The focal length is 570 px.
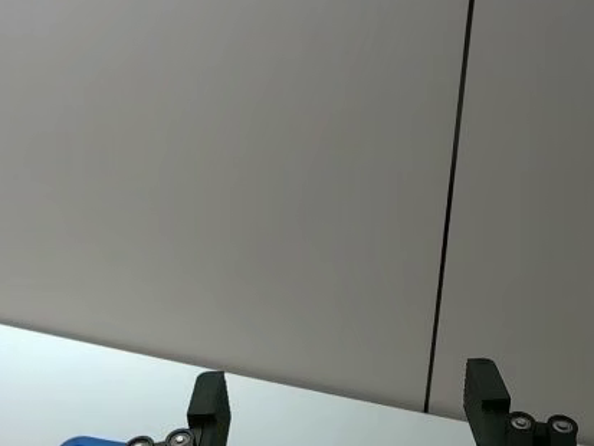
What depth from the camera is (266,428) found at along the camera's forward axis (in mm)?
552

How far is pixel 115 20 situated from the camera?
1.764 feet

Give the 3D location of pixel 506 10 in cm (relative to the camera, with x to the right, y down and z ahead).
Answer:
(16.2, -16.3, 42.9)

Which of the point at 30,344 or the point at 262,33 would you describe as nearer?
the point at 262,33

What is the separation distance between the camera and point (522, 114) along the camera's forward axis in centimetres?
44.9

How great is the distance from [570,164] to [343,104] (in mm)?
196

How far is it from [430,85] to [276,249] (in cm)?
21.6

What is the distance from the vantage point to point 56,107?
0.591 m

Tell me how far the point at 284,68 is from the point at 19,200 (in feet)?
1.149

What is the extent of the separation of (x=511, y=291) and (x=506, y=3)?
0.245m

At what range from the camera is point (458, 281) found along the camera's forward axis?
0.517 metres

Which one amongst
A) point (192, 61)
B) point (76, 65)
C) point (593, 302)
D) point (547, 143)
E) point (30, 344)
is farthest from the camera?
point (30, 344)

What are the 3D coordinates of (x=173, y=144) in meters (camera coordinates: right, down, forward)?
(-0.120, -0.076, 0.563)

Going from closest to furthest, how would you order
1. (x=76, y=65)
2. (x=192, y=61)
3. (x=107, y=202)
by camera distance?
(x=192, y=61)
(x=76, y=65)
(x=107, y=202)

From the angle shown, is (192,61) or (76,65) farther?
(76,65)

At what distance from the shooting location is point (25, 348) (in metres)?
0.672

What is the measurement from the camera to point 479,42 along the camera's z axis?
444 mm

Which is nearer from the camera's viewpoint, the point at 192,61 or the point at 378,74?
the point at 378,74

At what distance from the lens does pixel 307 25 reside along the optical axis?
0.484 m

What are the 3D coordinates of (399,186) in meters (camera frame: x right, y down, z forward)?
(0.092, -0.033, 0.505)

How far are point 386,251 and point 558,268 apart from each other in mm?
153

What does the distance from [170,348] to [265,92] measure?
319 mm

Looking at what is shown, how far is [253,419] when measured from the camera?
56.5 cm
